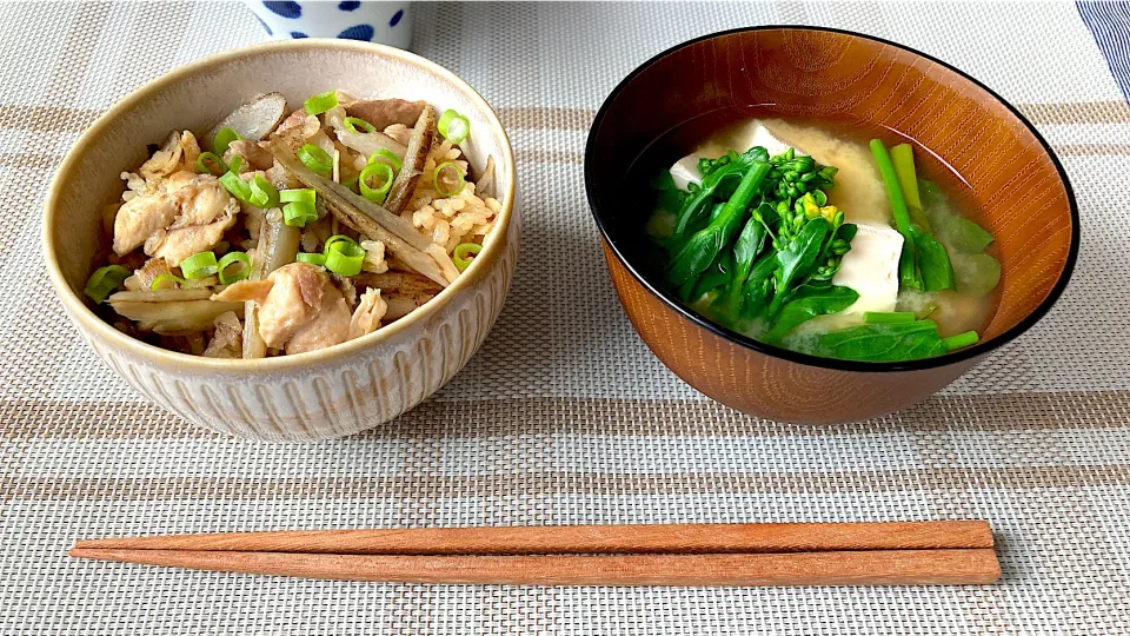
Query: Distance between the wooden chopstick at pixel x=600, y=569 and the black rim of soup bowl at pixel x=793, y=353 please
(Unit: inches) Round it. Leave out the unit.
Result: 3
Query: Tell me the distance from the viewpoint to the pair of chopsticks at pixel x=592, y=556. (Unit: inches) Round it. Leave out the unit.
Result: 11
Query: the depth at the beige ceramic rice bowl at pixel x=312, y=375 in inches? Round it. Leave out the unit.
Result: 10
